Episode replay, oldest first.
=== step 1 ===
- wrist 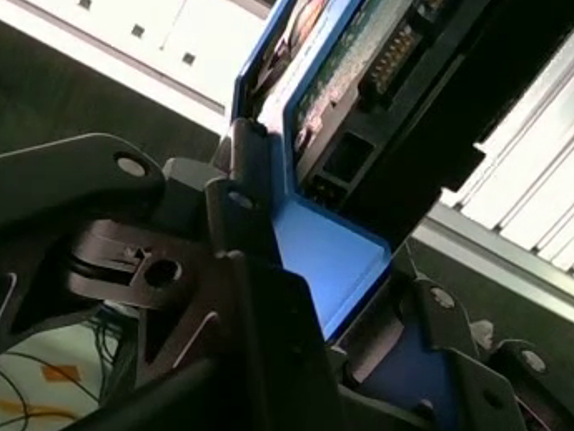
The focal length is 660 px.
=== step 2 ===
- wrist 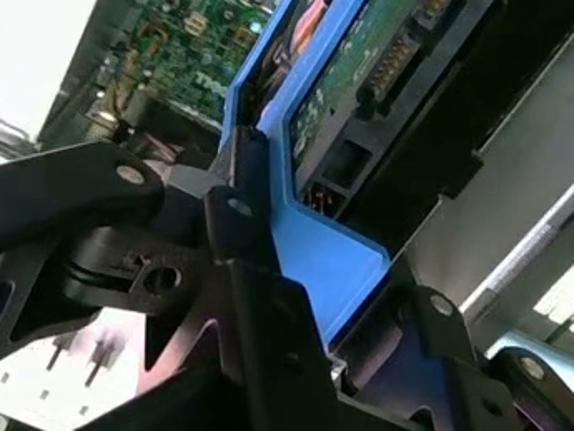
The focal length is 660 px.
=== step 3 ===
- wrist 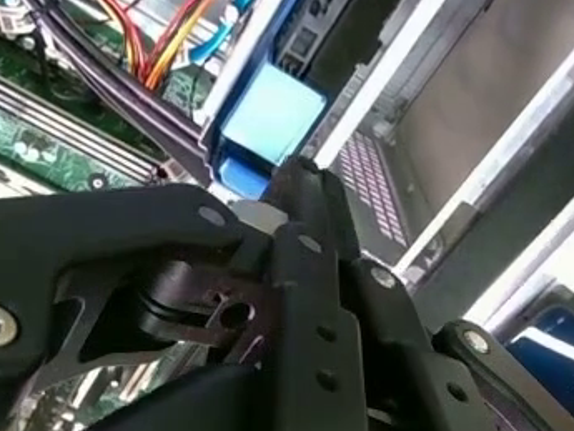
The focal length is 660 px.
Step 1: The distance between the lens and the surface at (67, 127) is 1371 millimeters.
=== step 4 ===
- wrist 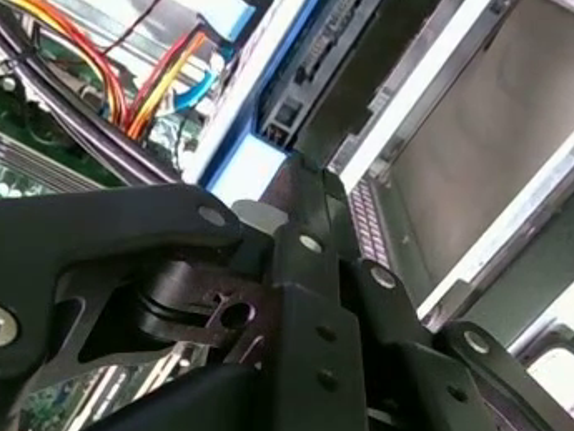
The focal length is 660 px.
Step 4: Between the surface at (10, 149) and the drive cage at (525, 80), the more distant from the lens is the surface at (10, 149).
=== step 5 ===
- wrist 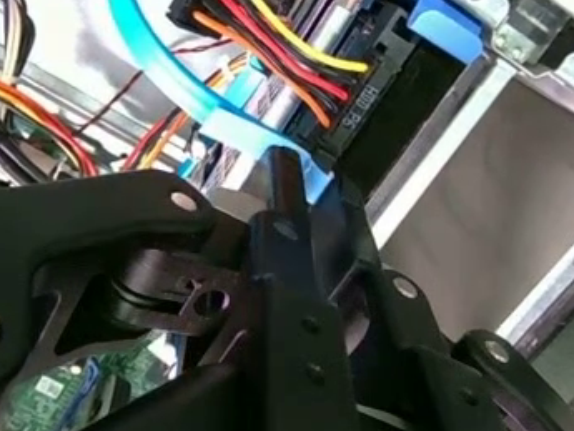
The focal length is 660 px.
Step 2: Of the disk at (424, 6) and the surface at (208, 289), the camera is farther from the disk at (424, 6).
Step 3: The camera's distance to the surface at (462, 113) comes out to 292 millimeters.
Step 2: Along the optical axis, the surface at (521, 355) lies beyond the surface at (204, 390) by 44 millimeters.
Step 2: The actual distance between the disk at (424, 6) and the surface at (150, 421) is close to 89 millimeters.
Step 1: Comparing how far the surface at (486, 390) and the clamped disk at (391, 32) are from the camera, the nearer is the surface at (486, 390).
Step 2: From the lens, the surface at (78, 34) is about 290 millimeters away.
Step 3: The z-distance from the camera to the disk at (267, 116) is 201 millimeters.
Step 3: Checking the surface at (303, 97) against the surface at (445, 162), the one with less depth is the surface at (303, 97).
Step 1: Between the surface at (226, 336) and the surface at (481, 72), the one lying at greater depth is the surface at (481, 72).
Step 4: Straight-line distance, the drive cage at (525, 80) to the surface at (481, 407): 187 millimeters.
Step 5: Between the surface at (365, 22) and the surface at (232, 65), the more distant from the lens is the surface at (232, 65).
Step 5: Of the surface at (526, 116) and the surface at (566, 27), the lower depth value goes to the surface at (566, 27).
